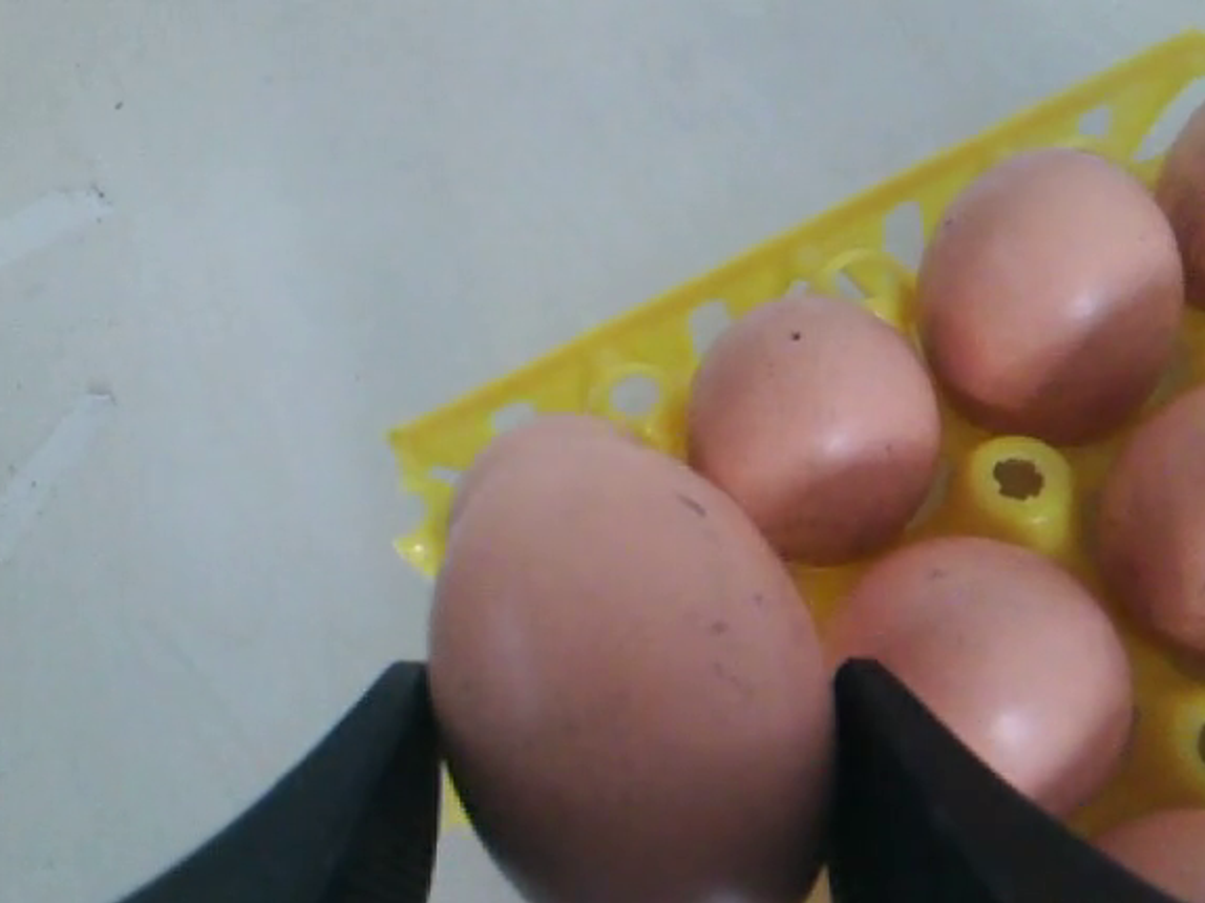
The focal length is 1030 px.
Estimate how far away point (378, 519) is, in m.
0.245
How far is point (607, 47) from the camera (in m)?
0.304
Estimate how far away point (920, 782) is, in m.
0.089
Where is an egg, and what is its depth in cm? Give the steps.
Pixel: (1050, 274)
Opposite edges: (1022, 433), (1078, 152)
Size in the image = √((1078 − 1022)² + (433 − 152)²) = 287 px
Physical size ≈ 4.6 cm
Distance from the camera = focal length × physical size ÷ size in the image = 1030 × 4.6 ÷ 287 = 16.5 cm
